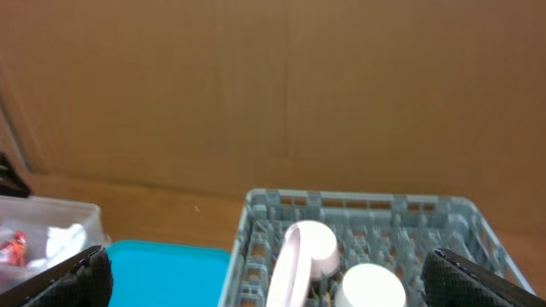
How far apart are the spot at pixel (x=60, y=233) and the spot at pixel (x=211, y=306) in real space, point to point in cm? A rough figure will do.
40

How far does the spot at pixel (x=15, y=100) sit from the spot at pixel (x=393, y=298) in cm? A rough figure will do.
108

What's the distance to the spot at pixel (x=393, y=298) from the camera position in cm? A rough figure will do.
52

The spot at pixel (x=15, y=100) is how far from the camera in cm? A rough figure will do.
93

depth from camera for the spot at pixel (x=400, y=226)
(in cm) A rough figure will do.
73

